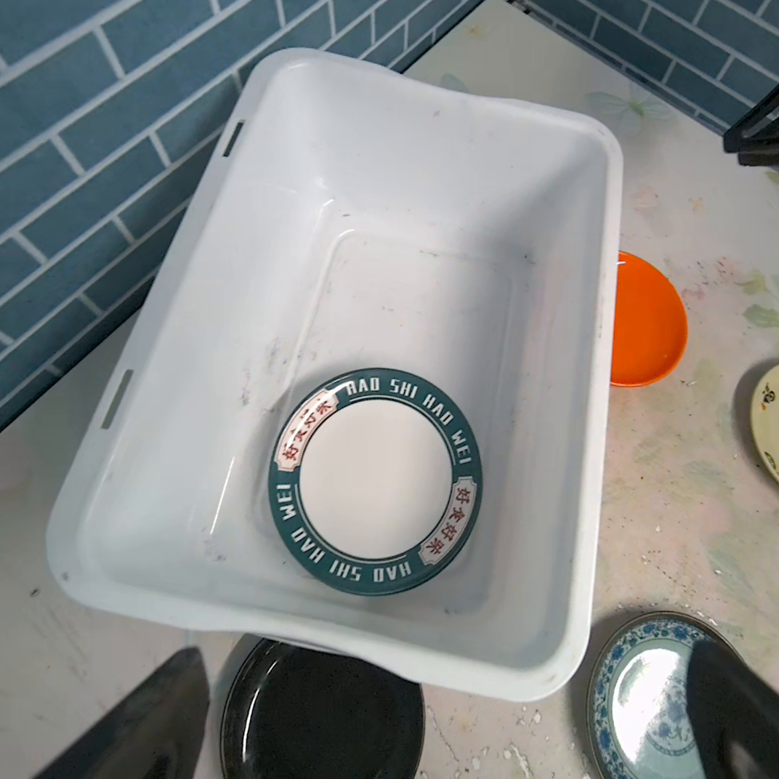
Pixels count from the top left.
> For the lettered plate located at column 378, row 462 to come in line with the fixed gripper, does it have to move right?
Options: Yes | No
Yes
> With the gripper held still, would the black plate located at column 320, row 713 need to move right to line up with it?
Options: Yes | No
Yes
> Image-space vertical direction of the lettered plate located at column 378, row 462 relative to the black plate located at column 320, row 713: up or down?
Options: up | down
up
